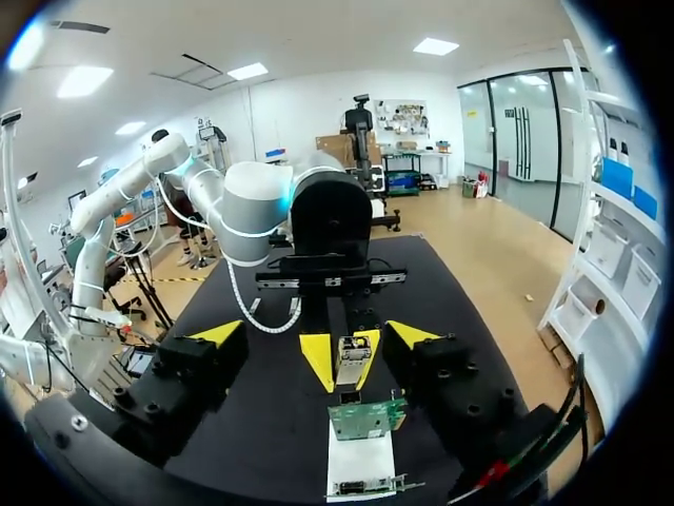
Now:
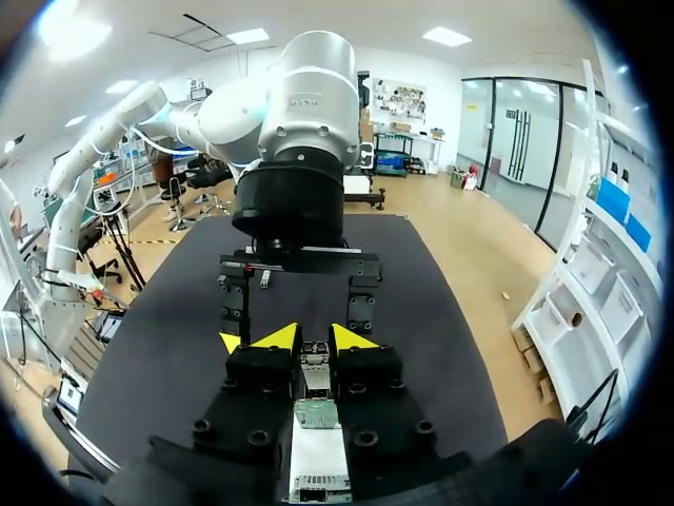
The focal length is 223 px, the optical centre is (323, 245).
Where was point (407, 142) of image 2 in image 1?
[414, 160]
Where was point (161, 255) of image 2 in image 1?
[188, 292]
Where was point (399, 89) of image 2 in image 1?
[400, 107]
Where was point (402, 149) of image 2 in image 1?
[411, 167]
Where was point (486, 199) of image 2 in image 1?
[499, 205]
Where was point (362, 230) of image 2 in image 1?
[382, 252]
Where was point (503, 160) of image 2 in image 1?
[510, 161]
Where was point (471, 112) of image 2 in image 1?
[471, 118]
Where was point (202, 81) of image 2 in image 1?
[209, 120]
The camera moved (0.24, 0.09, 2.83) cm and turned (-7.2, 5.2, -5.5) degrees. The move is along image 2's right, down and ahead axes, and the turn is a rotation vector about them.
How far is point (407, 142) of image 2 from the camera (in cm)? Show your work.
Match in image 1: (414, 160)
Lens distortion: too large to triangulate
Depth ≈ 337.8 cm
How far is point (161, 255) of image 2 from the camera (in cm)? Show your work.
Match in image 1: (188, 292)
Lens distortion: too large to triangulate
Depth ≈ 174.5 cm
